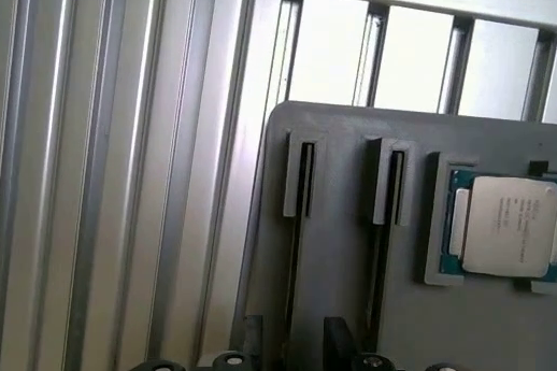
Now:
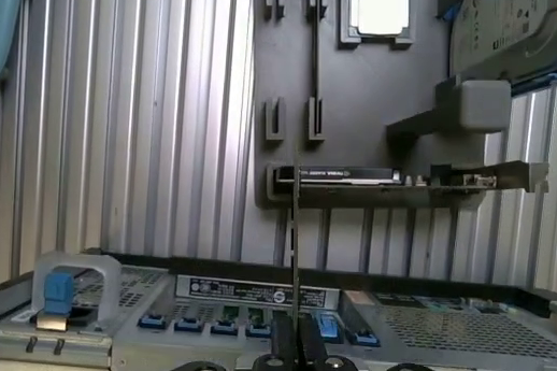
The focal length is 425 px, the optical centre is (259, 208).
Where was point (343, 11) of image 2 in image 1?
[436, 222]
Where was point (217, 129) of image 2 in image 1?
out of view
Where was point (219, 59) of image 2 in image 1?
[191, 278]
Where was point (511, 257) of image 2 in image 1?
out of view
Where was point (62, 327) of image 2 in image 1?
out of view
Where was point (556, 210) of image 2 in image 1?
out of view
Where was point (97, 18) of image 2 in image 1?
out of view
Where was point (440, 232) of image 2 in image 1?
out of view
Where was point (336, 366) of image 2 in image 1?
on the gripper
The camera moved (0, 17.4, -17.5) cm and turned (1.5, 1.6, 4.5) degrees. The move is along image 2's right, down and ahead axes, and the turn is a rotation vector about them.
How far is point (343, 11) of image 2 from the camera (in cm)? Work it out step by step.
Same point in image 1: (436, 222)
Lens distortion: small
Without the rotation = (436, 222) rotated by (-1.5, -1.6, -4.5) degrees = (423, 220)
Disparity in y = 220 - 11 = 209 px
Pixels from centre = 220 - 208 = 12 px
Depth = (focal length * move down - pixels from centre * move ahead) / disparity = (425 * 17.4 - 12 * (-17.5)) / 209 = (7395 - (-210)) / 209 = 7605 / 209 = 36.4 cm
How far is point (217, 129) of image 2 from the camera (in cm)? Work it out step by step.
Same point in image 1: out of view, so can't triangulate
Depth ≈ 37.9 cm
